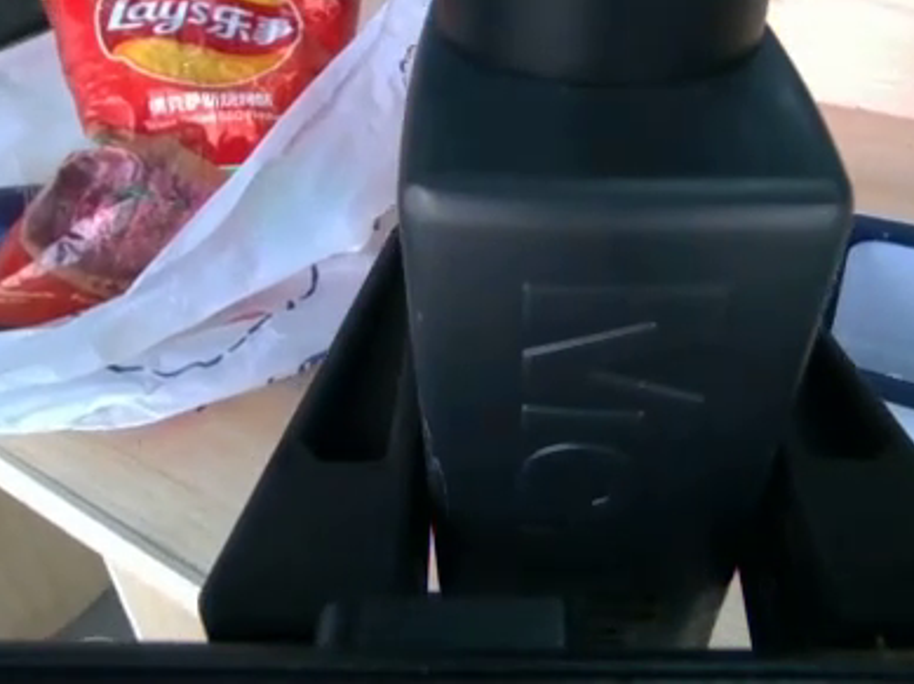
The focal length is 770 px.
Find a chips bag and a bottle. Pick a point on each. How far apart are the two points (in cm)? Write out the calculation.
Chips bag: pixel (200, 10), depth ≈ 33.1 cm
Bottle: pixel (628, 189), depth ≈ 6.1 cm
Offset in the image plane ≈ 18.0 cm
Depth offset = 33.1 − 6.1 = 27.0 cm
Distance = √(offset in the image plane² + depth offset²) = √(18.0² + 27.0²) = 32.4 cm
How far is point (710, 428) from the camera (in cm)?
7.4
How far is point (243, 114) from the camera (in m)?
0.317
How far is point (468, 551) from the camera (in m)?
0.086
